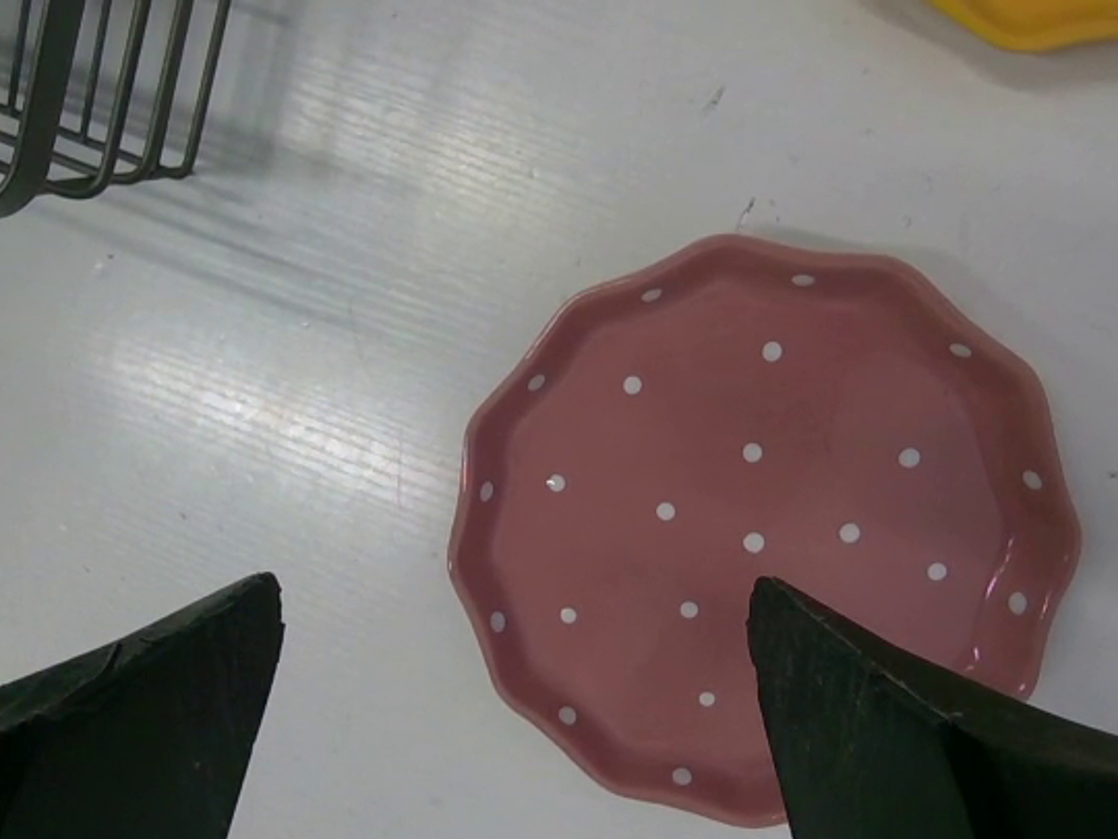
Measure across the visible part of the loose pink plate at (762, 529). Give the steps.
True size ~ 19.6 cm
Opposite edges: (485, 659), (1033, 376)
Size in pixels = sqrt((1033 - 485)**2 + (659 - 376)**2) = 617 px
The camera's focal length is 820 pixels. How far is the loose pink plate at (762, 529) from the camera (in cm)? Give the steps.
Distance from the camera = focal length * true size / size in pixels = 820 * 19.6 / 617 = 26.0 cm
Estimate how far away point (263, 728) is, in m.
0.342
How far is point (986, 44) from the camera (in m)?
0.241
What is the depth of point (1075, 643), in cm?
27.3
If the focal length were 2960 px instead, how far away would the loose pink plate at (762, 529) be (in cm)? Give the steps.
Distance from the camera = focal length * true size / size in pixels = 2960 * 19.6 / 617 = 94.0 cm
